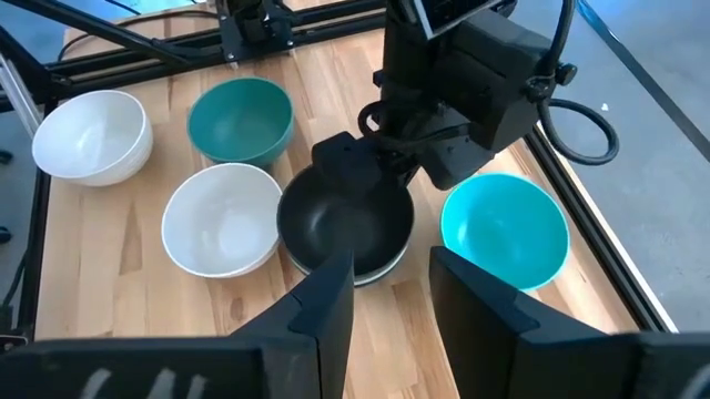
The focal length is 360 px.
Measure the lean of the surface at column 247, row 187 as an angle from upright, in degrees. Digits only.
33
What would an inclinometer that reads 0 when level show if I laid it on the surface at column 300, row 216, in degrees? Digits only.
53
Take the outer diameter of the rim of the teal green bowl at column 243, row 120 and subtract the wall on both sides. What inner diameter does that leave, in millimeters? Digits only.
142
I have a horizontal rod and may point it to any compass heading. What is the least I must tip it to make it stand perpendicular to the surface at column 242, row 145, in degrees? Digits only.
83
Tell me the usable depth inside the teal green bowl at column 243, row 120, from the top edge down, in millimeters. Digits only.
63
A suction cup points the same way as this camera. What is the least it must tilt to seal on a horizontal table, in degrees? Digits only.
26
